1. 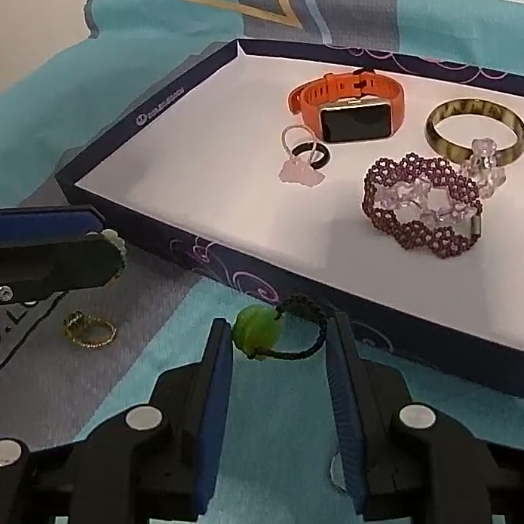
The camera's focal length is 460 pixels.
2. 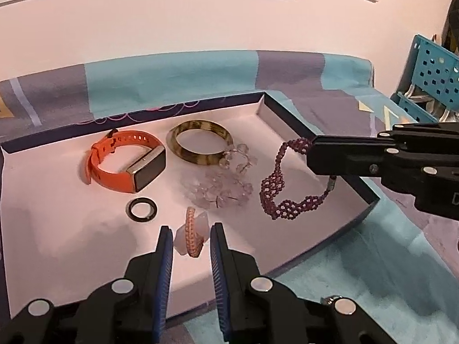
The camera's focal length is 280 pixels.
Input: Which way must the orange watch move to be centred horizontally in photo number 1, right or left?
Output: left
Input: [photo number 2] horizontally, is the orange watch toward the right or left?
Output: left
